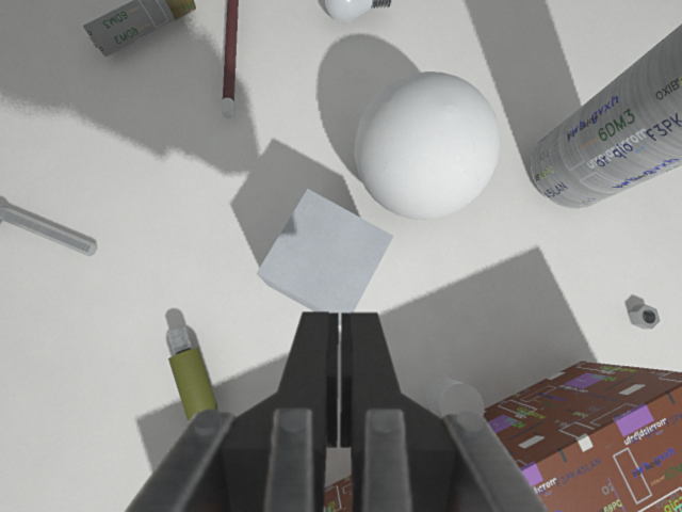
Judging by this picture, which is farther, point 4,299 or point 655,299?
point 655,299

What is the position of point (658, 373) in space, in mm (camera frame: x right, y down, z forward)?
(143, 53, 170)

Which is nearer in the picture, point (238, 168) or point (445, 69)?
point (238, 168)

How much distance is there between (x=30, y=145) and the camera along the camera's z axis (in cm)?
22.2

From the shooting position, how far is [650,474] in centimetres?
14.6

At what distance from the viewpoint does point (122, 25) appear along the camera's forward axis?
22.4cm

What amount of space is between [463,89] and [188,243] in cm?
16.6

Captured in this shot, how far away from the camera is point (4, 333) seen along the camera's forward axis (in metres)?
0.202

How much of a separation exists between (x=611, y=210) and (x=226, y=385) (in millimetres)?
261

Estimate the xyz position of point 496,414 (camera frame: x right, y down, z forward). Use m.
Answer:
(0.082, 0.084, 0.200)

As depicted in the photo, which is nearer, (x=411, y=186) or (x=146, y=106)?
(x=411, y=186)

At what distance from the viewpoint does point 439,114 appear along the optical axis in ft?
0.540

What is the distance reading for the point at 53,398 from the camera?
19.7 cm

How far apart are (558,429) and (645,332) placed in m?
0.121

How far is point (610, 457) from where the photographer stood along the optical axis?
0.146 m

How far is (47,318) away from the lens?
205 millimetres

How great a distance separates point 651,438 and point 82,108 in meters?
0.333
